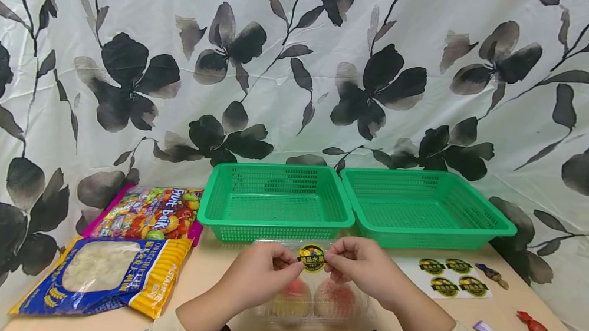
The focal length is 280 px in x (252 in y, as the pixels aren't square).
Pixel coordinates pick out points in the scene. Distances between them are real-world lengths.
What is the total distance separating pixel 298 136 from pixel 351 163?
0.19 meters

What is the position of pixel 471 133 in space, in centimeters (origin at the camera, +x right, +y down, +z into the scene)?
(44.9, -9.2, 72.7)

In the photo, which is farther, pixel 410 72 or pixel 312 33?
pixel 410 72

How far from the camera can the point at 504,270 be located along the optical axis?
26.31 inches

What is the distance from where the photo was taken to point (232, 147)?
0.74 metres

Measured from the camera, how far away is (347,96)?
0.67m

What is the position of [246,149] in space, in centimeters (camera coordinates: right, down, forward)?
(-13.5, -4.9, 76.0)

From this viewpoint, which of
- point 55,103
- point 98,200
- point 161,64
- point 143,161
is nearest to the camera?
point 55,103

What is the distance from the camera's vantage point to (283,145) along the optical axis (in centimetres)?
75.9

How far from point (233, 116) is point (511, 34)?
2.121 feet

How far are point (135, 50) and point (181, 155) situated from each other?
302 mm

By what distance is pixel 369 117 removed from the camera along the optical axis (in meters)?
0.72

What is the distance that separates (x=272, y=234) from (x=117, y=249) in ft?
1.09

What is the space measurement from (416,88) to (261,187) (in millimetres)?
505

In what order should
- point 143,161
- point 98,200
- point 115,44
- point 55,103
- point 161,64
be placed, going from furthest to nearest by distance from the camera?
1. point 143,161
2. point 98,200
3. point 161,64
4. point 115,44
5. point 55,103

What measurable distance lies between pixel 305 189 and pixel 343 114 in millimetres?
278

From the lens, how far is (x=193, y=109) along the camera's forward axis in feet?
2.10

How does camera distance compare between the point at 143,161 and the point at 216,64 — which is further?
the point at 143,161

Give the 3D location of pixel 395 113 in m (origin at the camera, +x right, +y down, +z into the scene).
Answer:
(0.258, -0.148, 0.716)

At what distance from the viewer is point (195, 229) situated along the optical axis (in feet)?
2.18

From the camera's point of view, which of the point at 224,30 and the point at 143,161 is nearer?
the point at 224,30

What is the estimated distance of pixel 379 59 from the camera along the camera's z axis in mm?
625

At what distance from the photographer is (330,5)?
0.55m
